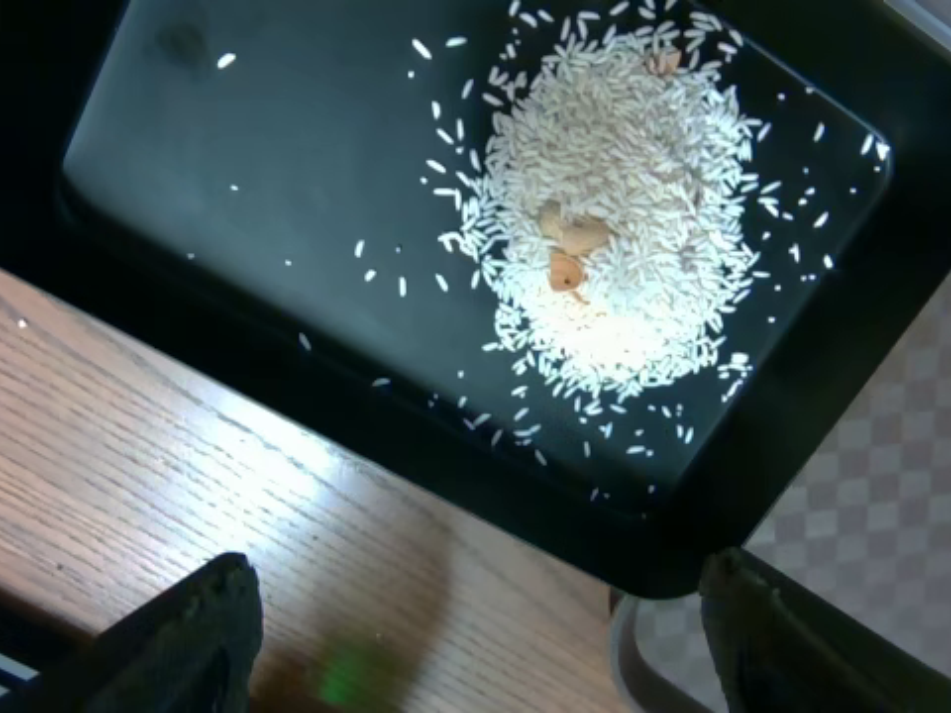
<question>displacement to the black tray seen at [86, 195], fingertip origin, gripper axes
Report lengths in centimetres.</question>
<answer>Left 13.1 centimeters, up 2.7 centimeters and forward 14.6 centimeters.</answer>
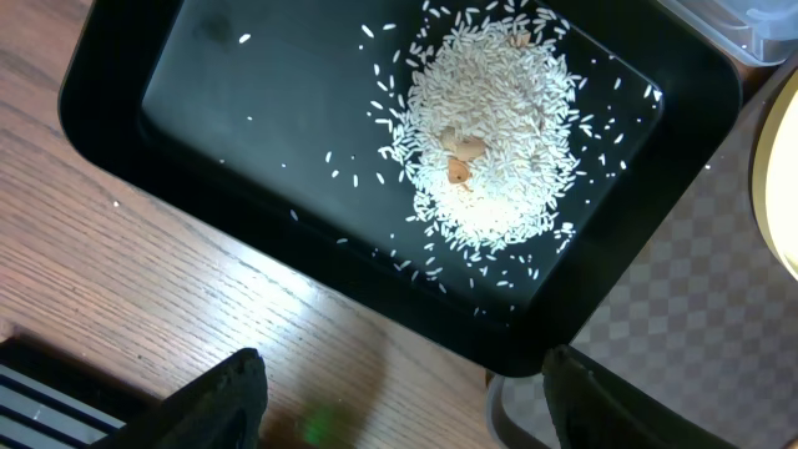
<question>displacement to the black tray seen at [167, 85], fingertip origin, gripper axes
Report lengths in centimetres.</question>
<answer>Left 12.2 centimeters, up 4.5 centimeters and forward 15.0 centimeters.</answer>
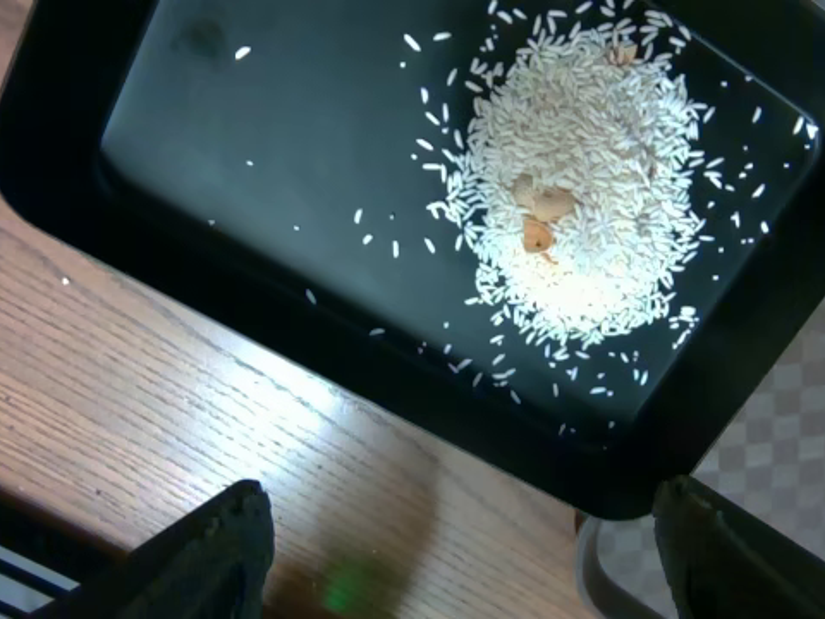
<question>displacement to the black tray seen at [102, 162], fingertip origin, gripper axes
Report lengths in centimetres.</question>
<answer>Left 13.8 centimeters, up 2.9 centimeters and forward 14.6 centimeters.</answer>
